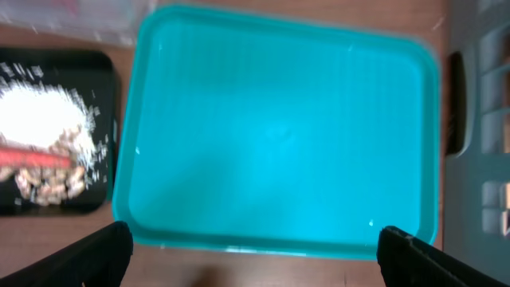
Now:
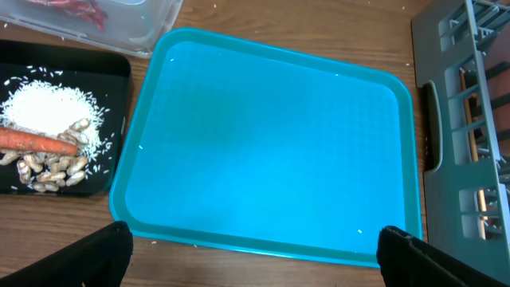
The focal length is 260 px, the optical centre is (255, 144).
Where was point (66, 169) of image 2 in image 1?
[65, 181]
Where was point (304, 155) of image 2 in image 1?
[312, 146]
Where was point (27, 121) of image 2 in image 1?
[16, 132]
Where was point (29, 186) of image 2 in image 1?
[32, 201]
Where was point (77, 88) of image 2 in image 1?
[61, 90]
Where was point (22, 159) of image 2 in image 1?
[19, 174]
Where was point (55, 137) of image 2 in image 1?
[47, 150]
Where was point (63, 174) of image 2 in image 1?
[63, 186]
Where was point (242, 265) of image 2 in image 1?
[250, 263]
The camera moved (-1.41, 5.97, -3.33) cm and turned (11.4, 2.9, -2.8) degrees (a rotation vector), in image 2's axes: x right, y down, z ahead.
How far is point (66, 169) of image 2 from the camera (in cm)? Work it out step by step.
Match in image 1: (65, 181)
Lens distortion: small
With the camera's turn undone = (65, 181) rotated by (-11.4, -2.9, 2.8) degrees = (31, 228)
Shift in y = 228 - 169 = 59 px
Pixels from centre = 228 - 144 = 84 px
Depth = (focal length · move down - pixels from centre · move ahead) / shift = (260 · 5.97 - 84 · (-3.33)) / 59 = (1552.2 - (-279.72)) / 59 = 1831.92 / 59 = 31.0 cm
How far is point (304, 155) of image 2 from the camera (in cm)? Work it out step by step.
Match in image 1: (312, 146)
Lens distortion: small
With the camera's turn undone = (312, 146) rotated by (-11.4, -2.9, 2.8) degrees = (298, 201)
Shift in y = 201 - 155 = 46 px
Pixels from centre = 201 - 144 = 57 px
Depth = (focal length · move down - pixels from centre · move ahead) / shift = (260 · 5.97 - 57 · (-3.33)) / 46 = (1552.2 - (-189.81)) / 46 = 1742.01 / 46 = 37.9 cm
